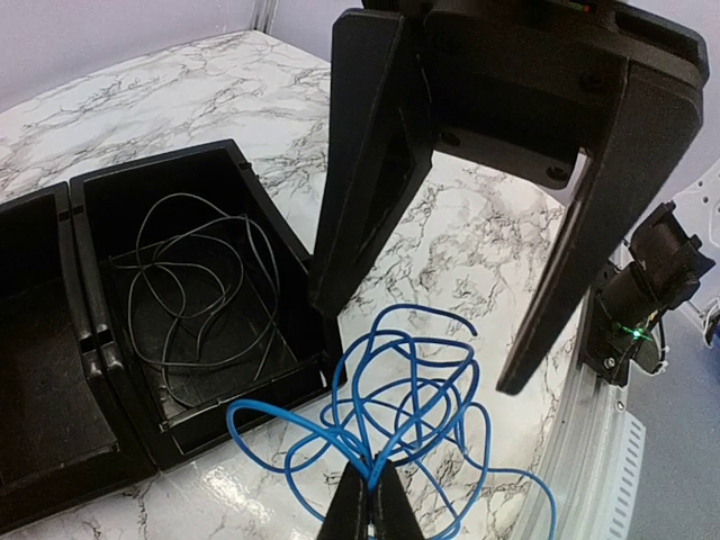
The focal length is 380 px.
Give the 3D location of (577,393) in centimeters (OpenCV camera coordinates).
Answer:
(19.6, 10.8, 30.5)

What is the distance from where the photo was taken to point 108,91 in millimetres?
375

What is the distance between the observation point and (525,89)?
91 mm

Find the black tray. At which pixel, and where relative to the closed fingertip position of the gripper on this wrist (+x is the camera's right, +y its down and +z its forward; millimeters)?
(215, 413), offset (-78, 16, 81)

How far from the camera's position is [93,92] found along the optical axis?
1.204ft

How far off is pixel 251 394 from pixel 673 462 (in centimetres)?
43.1

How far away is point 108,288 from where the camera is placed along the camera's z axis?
229mm

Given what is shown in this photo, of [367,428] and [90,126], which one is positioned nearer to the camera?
[367,428]

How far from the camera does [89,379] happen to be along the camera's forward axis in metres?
0.131

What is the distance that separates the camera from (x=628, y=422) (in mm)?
302

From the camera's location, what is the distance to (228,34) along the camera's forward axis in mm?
567

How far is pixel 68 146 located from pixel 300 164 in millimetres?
263

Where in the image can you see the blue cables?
[417, 411]

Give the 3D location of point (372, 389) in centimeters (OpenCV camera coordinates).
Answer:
(0.4, 7.7, 25.4)

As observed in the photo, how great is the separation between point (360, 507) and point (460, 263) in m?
0.308

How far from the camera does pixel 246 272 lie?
27.4cm

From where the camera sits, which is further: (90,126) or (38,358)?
(90,126)

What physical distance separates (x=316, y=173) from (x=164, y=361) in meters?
0.240

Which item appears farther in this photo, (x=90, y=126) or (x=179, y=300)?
(x=90, y=126)
